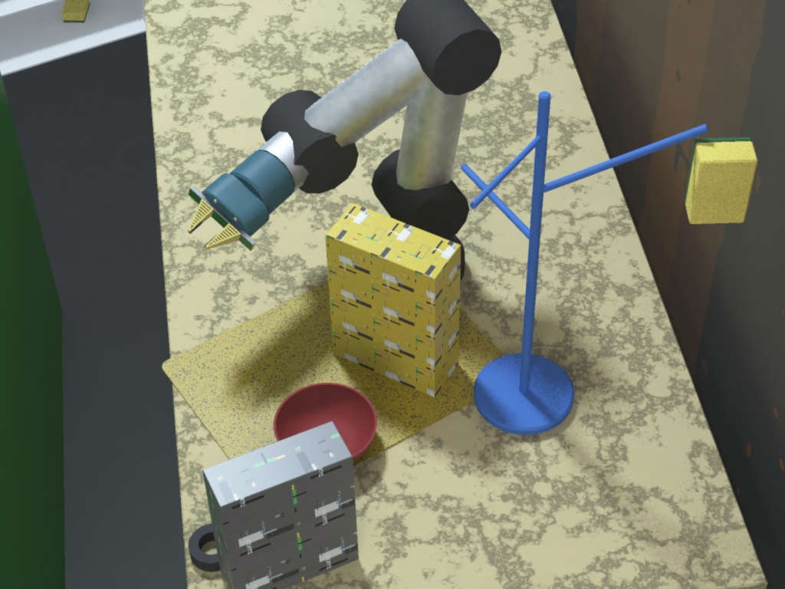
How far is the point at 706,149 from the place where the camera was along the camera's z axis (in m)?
1.69

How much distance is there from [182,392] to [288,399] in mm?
157

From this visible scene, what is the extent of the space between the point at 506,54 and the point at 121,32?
1759 mm

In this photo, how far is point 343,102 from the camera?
195.4cm

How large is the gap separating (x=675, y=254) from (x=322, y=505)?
0.76 metres

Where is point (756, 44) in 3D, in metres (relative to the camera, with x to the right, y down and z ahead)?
(0.421, -0.290, 1.797)

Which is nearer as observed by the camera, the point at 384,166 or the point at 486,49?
the point at 486,49

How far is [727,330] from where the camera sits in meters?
2.04

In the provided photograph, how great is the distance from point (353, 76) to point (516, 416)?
47.8 cm

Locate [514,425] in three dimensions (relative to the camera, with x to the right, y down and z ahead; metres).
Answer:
(0.154, 0.166, 1.969)

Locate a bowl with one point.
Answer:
[326, 409]

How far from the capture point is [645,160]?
2.35 m

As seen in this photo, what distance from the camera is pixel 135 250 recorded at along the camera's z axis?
3.47m

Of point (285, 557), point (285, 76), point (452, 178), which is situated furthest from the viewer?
point (285, 76)

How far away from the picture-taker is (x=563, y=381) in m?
2.02

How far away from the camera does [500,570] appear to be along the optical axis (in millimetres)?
1843

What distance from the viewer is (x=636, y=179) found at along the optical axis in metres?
2.41

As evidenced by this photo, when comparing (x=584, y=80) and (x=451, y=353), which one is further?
(x=584, y=80)
